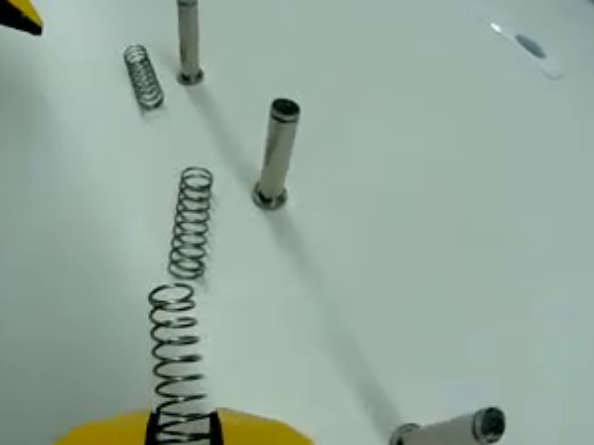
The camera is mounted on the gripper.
pixel [339, 238] depth from viewpoint (centimeters):
20
pixel [54, 271] depth estimate (centimeters):
16
camera depth of pixel [395, 115] (centimeters):
26
